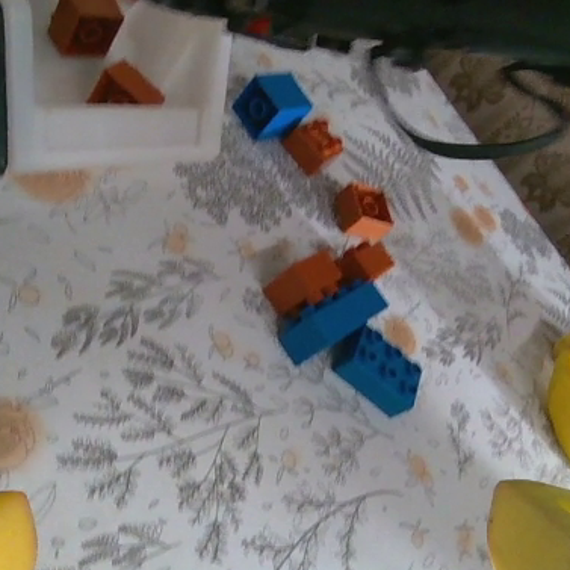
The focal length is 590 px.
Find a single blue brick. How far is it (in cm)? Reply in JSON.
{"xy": [271, 105], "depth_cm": 39.4}
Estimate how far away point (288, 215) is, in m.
0.389
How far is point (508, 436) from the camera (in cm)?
40.8
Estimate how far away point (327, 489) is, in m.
0.302
